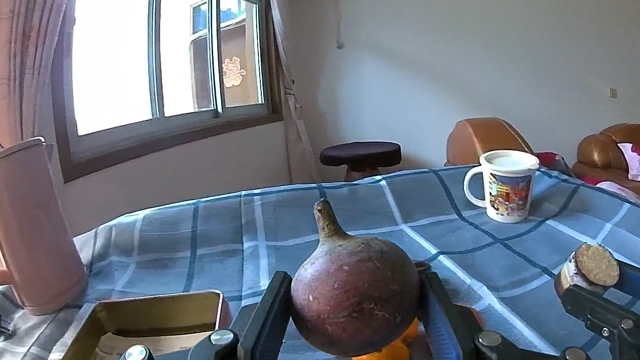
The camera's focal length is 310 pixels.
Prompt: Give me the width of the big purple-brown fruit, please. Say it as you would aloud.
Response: four centimetres

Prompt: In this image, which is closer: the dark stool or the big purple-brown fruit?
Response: the big purple-brown fruit

